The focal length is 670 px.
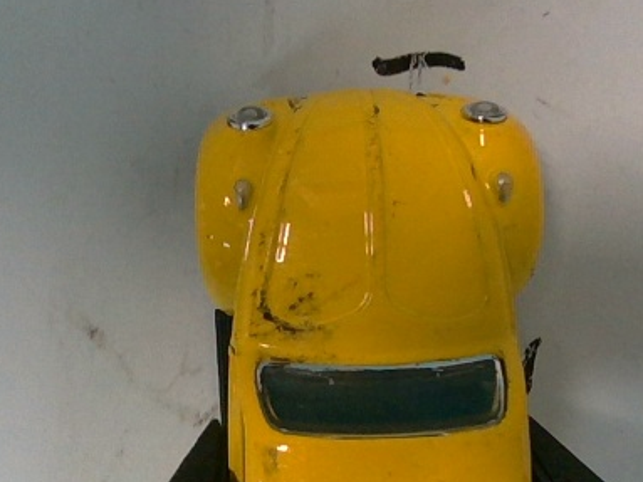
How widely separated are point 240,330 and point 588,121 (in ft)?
0.21

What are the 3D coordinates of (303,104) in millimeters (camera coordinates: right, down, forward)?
(-3, -18, 92)

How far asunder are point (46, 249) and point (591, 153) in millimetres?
87

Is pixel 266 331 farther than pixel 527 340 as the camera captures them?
No

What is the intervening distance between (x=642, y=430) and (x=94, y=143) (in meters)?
0.10

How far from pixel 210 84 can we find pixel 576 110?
0.06 m

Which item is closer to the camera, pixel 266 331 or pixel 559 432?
pixel 266 331

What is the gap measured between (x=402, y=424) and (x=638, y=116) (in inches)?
2.62

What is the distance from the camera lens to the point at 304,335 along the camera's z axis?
0.257 feet

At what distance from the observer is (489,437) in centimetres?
7.6

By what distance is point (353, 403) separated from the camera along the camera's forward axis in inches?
3.02

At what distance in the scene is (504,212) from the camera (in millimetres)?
88

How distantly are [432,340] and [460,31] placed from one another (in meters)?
0.05

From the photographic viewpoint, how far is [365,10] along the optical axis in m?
0.10

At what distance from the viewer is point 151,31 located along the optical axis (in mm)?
102

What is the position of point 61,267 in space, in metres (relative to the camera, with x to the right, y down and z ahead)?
(-0.041, 0.004, 0.103)

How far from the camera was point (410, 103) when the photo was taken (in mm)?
90

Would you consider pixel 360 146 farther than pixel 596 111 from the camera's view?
No

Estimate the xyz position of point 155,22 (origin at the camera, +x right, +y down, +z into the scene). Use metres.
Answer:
(-0.025, -0.033, 0.102)

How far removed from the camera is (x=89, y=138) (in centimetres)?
10.2

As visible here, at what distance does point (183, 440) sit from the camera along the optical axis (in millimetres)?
106
